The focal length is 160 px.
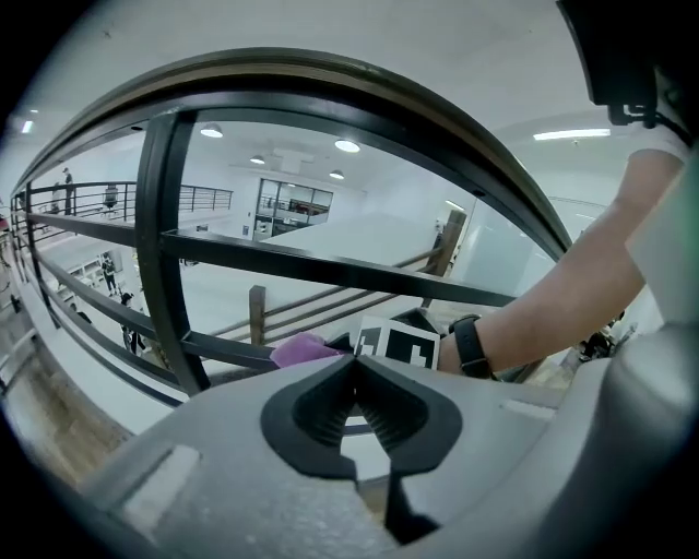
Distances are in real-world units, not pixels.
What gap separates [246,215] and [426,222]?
22.809 ft

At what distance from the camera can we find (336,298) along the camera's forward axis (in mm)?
1827

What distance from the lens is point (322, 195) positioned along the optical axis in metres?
6.684

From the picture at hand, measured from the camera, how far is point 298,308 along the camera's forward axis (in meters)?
1.800

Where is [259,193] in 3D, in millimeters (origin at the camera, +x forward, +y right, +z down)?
(6215, -3993, -3586)

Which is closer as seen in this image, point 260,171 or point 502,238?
point 502,238

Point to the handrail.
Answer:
(437,143)

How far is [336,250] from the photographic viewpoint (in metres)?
1.663

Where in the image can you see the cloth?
(297, 351)

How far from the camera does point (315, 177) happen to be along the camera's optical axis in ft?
19.674

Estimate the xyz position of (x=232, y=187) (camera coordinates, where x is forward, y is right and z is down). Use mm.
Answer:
(5539, -4986, -3726)

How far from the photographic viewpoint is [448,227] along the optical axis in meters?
1.680

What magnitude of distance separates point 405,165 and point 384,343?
404.5cm

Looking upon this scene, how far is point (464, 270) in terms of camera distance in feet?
10.436

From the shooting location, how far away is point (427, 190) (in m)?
2.471

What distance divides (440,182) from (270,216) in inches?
264.98

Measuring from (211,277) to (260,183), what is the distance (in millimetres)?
6418

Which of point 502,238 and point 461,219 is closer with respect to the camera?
point 461,219

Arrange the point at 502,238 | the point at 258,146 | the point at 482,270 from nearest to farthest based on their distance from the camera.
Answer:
the point at 502,238 → the point at 482,270 → the point at 258,146
